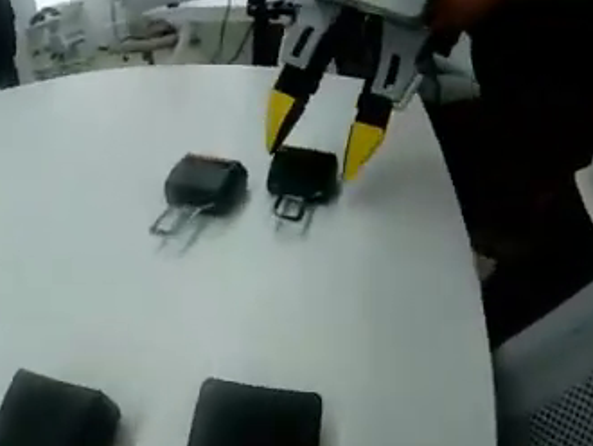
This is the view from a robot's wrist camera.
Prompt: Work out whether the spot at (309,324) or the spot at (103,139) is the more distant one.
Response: the spot at (103,139)

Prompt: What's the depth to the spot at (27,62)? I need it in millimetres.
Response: about 2808mm

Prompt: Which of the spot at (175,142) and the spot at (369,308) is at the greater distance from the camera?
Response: the spot at (175,142)

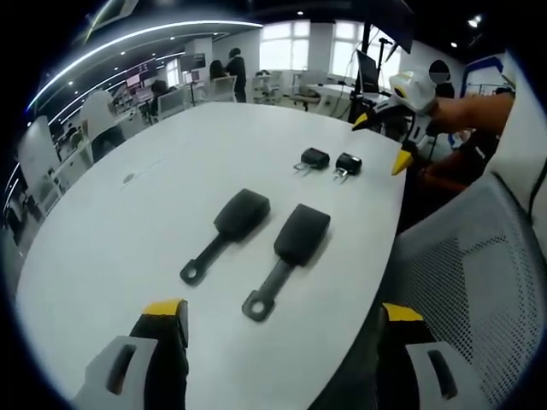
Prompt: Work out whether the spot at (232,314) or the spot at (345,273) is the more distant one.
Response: the spot at (345,273)

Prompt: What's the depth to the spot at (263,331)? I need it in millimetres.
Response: about 162mm

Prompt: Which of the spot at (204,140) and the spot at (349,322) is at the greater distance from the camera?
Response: the spot at (204,140)

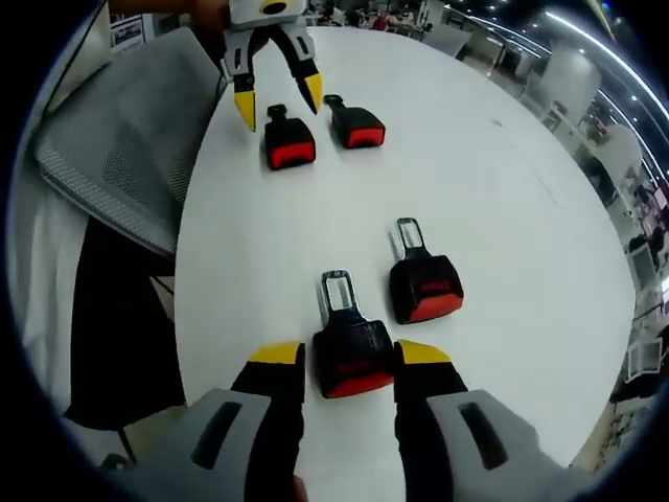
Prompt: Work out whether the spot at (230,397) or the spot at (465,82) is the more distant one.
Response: the spot at (465,82)

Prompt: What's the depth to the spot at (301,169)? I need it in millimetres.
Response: about 238mm

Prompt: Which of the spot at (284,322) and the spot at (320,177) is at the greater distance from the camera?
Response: the spot at (320,177)

